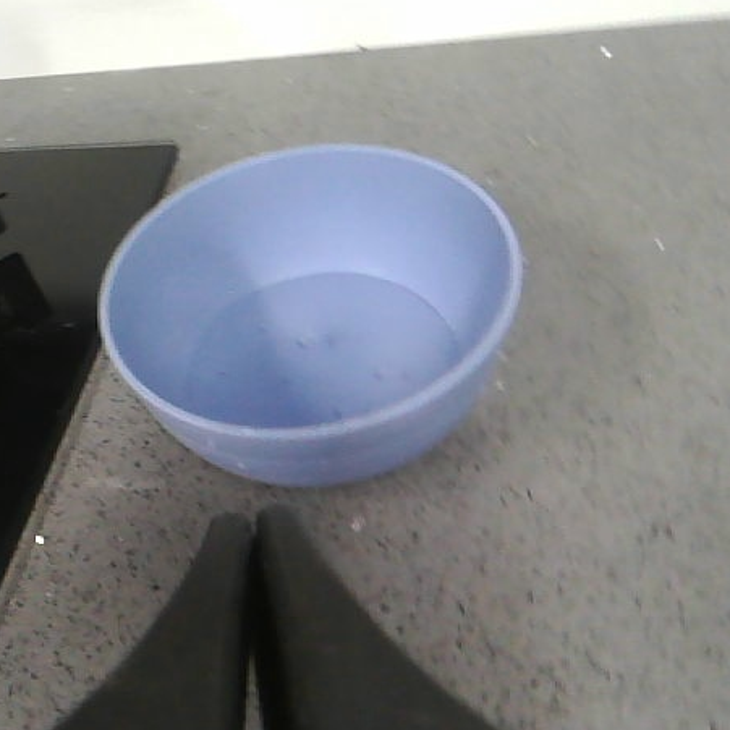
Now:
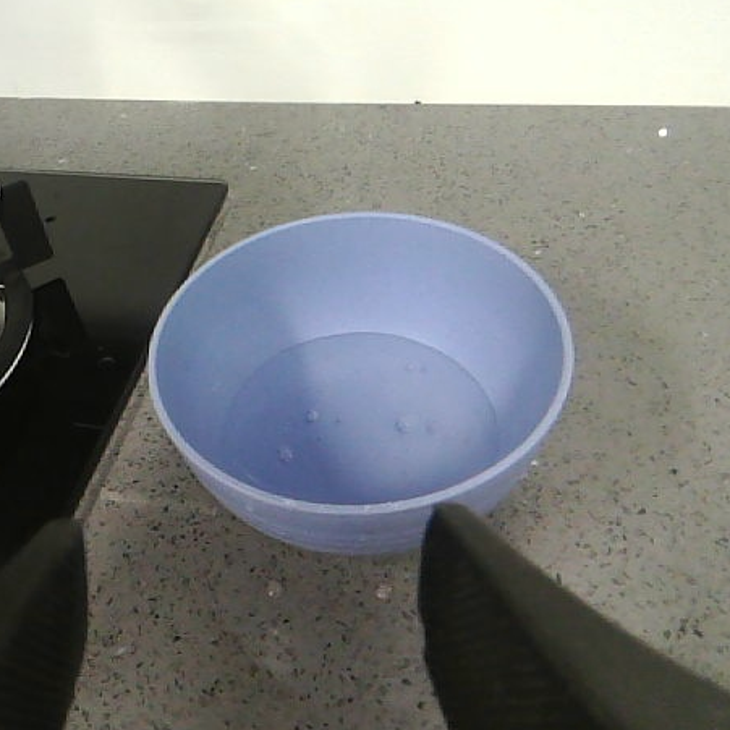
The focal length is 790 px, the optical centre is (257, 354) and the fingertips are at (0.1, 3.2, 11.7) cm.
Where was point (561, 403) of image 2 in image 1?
[512, 307]
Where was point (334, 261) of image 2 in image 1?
[282, 201]
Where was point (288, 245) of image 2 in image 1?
[234, 188]
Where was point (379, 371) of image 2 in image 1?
[339, 308]
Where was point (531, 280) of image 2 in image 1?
[477, 197]
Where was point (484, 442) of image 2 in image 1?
[444, 361]
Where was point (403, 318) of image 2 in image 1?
[358, 254]
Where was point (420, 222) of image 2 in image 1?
[362, 151]
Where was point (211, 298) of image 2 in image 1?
[160, 247]
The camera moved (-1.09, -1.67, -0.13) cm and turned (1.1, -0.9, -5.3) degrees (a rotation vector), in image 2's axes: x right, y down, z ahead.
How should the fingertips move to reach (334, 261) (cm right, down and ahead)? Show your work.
Match in image 1: (282, 201)
Lens distortion: small
Corrected for the turn = (282, 201) rotated by (-1.1, 0.9, 5.3) degrees = (308, 220)
Disparity in y = 220 - 261 = -41 px
Pixels from centre = 220 - 354 = -134 px
Depth = (focal length × move down - pixels from centre × move ahead) / disparity = (790 × (-1.67) - (-134) × (-0.13)) / (-41) = (-1319.3 - 17.42) / (-41) = -1336.72 / (-41) = 32.6 cm
Right of the camera = (x - centre x) × depth / focal length = (334 - 257) × 32.6 / 790 = 3.2 cm
Down from the camera = (y - centre y) × depth / focal length = (261 - 354) × 32.6 / 790 = -3.8 cm
Offset = (right, down, depth) - fingertips = (3.2, -3.8, 32.6) - (0.1, 3.2, 11.7) = (3.1, -7.0, 20.9) cm
Between the fingers? no
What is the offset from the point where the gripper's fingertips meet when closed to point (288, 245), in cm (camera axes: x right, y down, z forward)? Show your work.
Match in image 1: (234, 188)
Lens distortion: small
Corrected for the turn = (234, 188) rotated by (-1.1, 0.9, 5.3) degrees = (261, 203)
Disparity in y = 203 - 245 = -42 px
Pixels from centre = 203 - 354 = -151 px
Depth = (focal length × move down - pixels from centre × move ahead) / disparity = (790 × (-1.67) - (-151) × (-0.13)) / (-42) = (-1319.3 - 19.63) / (-42) = -1338.93 / (-42) = 31.9 cm
Right of the camera = (x - centre x) × depth / focal length = (288 - 257) × 31.9 / 790 = 1.3 cm
Down from the camera = (y - centre y) × depth / focal length = (245 - 354) × 31.9 / 790 = -4.4 cm
Offset = (right, down, depth) - fingertips = (1.3, -4.4, 31.9) - (0.1, 3.2, 11.7) = (1.2, -7.6, 20.2) cm
Between the fingers? no
